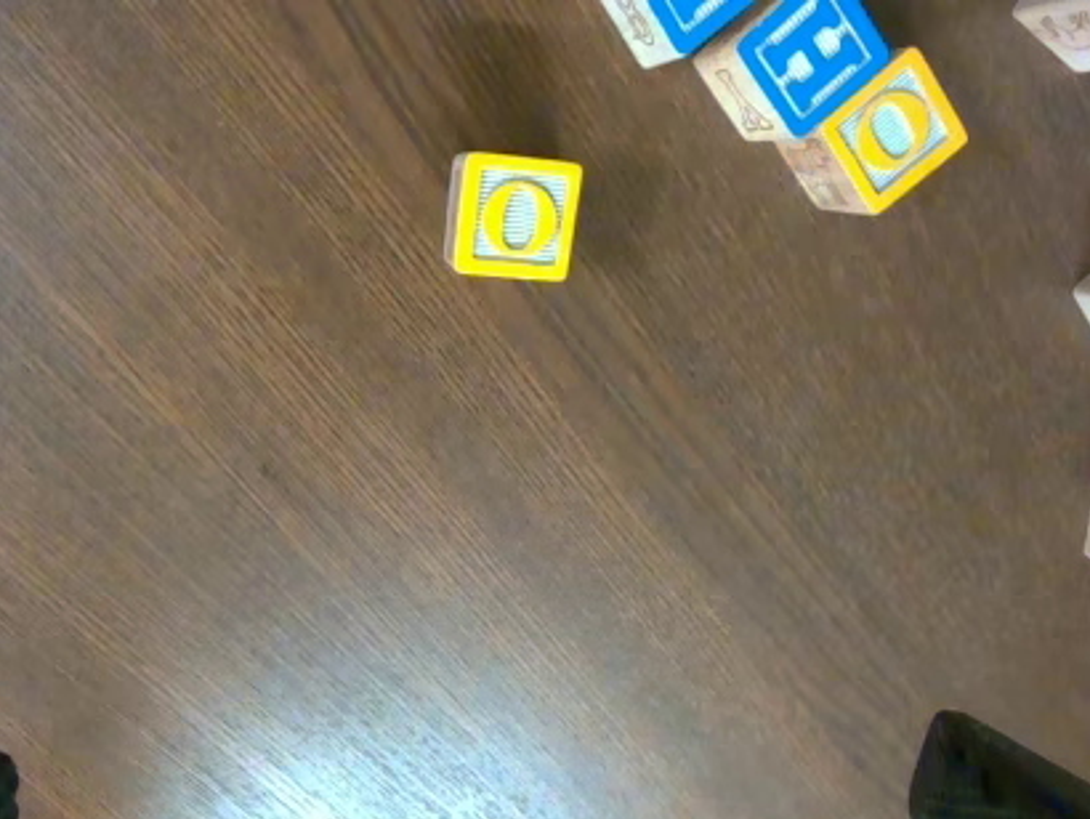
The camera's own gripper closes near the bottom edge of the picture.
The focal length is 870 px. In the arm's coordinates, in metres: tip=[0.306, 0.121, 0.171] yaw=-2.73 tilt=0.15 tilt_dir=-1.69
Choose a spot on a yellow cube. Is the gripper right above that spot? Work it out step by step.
Yellow cube: at (509, 190)
Going straight down, the gripper lands at: (387, 401)
Gap right in the image: about 0.031 m
Gap up in the image: about 0.063 m
Image right, in the arm's axes = (cos(yaw), sin(yaw)) = (cos(-2.73), sin(-2.73)) = (-0.916, -0.400)
Image up, in the arm's axes = (-sin(yaw), cos(yaw)) = (0.400, -0.916)
Move = gap right * image right + gap up * image up = 0.031 * (-0.916, -0.400) + 0.063 * (0.400, -0.916) = (-0.003, -0.070) m
Target = tip + move = (0.306, 0.121) + (-0.003, -0.070) = (0.303, 0.051) m
Length of the move = sqrt((-0.003)^2 + (-0.070)^2) = 0.070 m
Lined up (within 0.02 m)? 0.070 >= 0.02, so no
